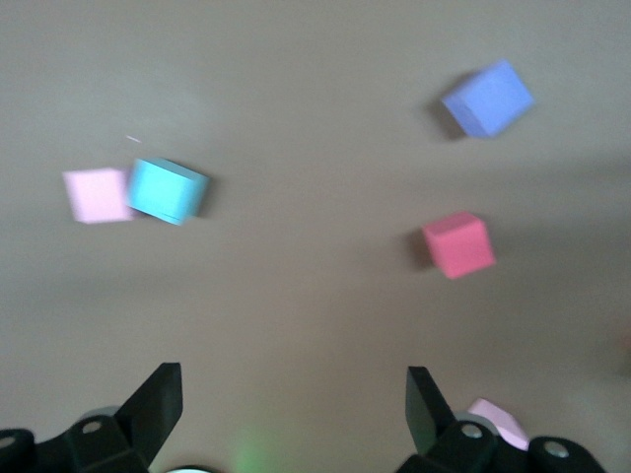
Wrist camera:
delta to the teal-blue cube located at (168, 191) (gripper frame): left: 0.16 metres / up: 0.09 metres / forward: 0.28 metres
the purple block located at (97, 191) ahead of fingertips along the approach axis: 0.30 metres
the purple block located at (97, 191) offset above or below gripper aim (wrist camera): up: 0.10 metres
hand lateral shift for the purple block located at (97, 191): left: 0.26 metres
